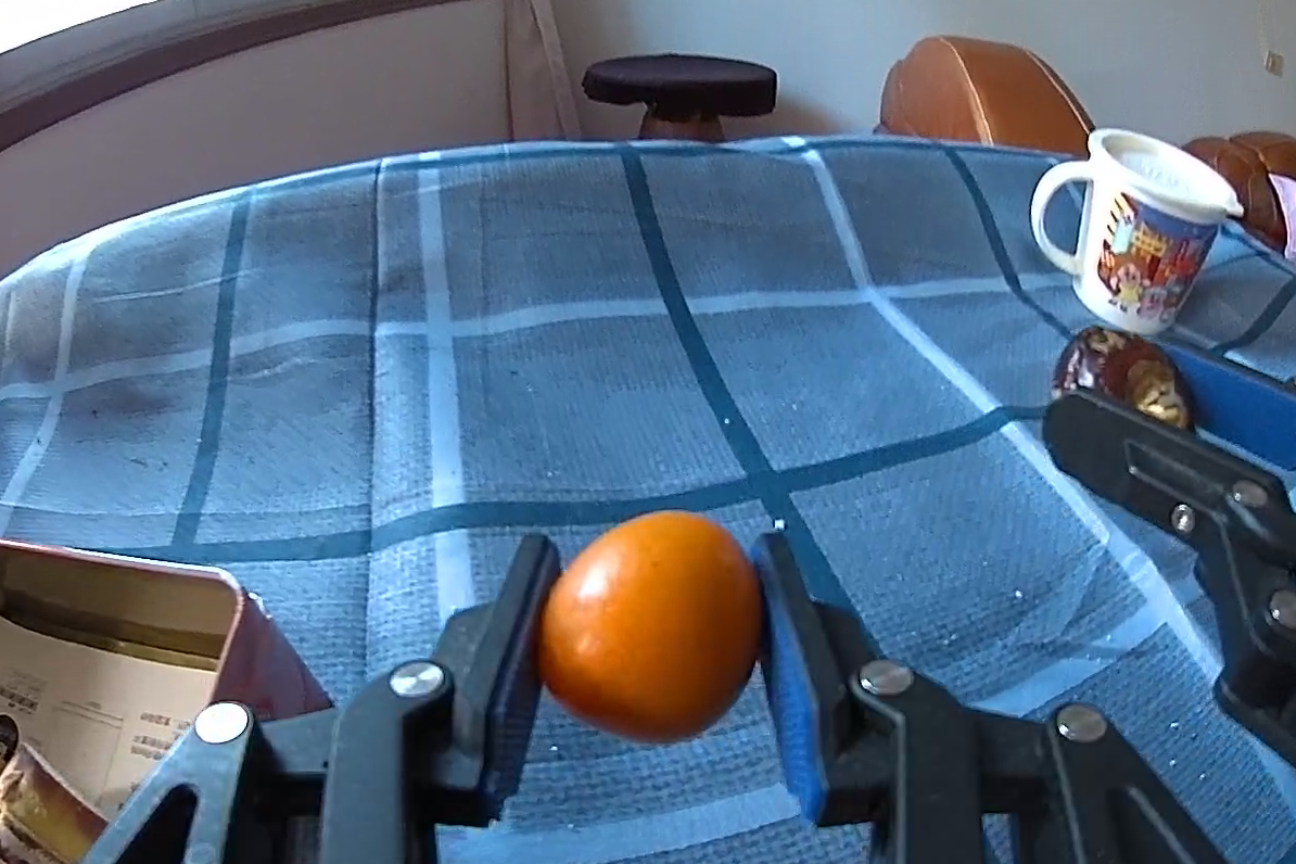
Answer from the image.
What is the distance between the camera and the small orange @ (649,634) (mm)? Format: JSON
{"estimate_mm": 87}
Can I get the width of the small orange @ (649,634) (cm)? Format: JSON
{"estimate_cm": 3.3}
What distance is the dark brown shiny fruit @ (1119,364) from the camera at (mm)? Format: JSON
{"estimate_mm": 115}
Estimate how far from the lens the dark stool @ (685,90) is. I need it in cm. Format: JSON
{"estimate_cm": 179.4}
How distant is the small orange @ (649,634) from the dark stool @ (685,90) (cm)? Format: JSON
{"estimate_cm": 192.7}
